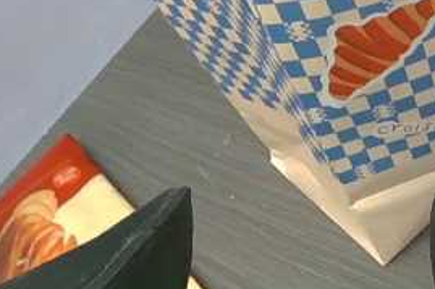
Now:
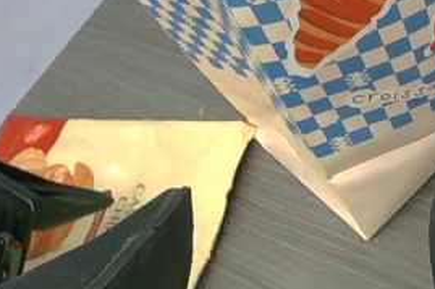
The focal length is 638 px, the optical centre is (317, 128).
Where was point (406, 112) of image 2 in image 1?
[426, 143]
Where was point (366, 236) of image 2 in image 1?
[383, 262]
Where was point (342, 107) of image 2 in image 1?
[367, 137]
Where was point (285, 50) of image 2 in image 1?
[320, 83]
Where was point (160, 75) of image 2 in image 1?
[187, 105]
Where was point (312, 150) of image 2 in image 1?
[338, 177]
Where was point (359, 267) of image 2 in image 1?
out of view
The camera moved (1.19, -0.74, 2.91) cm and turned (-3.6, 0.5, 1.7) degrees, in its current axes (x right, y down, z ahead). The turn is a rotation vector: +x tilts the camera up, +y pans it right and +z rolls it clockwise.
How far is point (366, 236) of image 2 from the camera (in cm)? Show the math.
Same point in image 1: (383, 262)
Lens distortion: small
Corrected for the turn = (383, 262) rotated by (3.6, -0.5, -1.7) degrees = (380, 219)
Parallax in y = 219 - 236 = -17 px
Pixels from centre = 219 - 128 = 91 px
Depth = (focal length * move down - pixels from centre * move ahead) / parallax = (638 * (-0.74) - 91 * 2.91) / (-17) = (-472.12 - 264.81) / (-17) = -736.93 / (-17) = 43.3 cm
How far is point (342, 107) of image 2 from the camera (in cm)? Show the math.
Same point in image 1: (367, 137)
Lens distortion: small
Corrected for the turn = (367, 137) rotated by (3.6, -0.5, -1.7) degrees = (361, 95)
Parallax in x = 361 - 342 = 19 px
Pixels from centre = 361 - 317 = 44 px
Depth = (focal length * move right - pixels from centre * move ahead) / parallax = (638 * 1.19 - 44 * 2.91) / 19 = (759.22 - 128.04) / 19 = 631.18 / 19 = 33.2 cm
